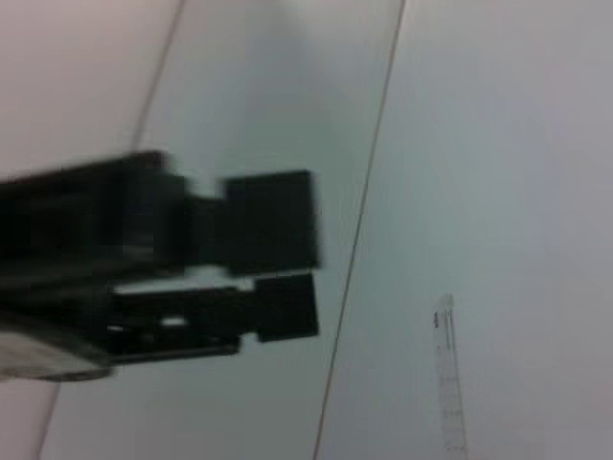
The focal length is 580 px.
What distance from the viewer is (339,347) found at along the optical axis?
52.1cm

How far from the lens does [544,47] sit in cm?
52.5

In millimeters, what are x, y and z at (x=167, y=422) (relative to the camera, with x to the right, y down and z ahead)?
(-151, 197, 604)

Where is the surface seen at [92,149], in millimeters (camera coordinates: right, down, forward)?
(-301, -111, 798)

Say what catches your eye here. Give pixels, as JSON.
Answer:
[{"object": "clear ruler", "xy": [447, 374]}]

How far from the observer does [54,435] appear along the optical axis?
71.5cm

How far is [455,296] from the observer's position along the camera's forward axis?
0.476 m

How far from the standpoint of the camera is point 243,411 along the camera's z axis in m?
0.549

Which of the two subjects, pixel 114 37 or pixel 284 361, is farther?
pixel 114 37

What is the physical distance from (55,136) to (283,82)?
0.307 meters

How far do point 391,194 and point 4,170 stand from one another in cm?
47.5

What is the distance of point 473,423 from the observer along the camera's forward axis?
0.423 meters

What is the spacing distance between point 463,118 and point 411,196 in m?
0.088

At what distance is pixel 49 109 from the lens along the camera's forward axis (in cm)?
75.4

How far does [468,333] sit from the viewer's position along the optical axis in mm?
456

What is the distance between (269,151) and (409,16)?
0.707 ft

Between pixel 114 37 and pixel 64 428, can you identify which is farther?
pixel 114 37

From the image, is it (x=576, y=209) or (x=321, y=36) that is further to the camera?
(x=321, y=36)
